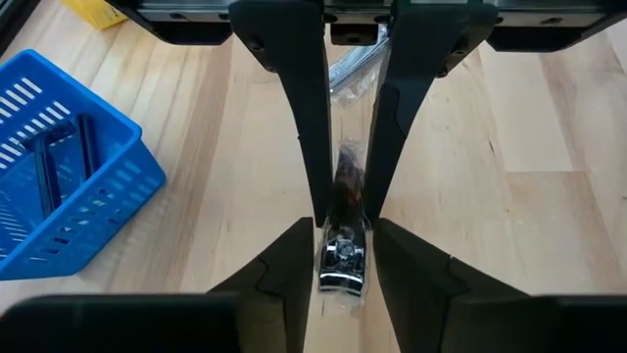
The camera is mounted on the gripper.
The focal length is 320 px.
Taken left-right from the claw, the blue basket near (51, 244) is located 15.9 centimeters to the left.
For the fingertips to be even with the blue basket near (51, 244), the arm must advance 5.6 centimeters.
